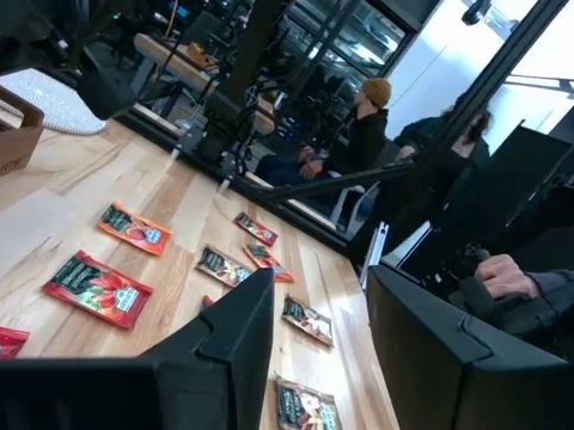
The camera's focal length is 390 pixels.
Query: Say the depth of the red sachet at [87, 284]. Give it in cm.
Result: It's 32.5 centimeters away.
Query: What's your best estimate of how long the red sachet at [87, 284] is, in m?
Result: I make the red sachet at [87, 284] about 0.074 meters.
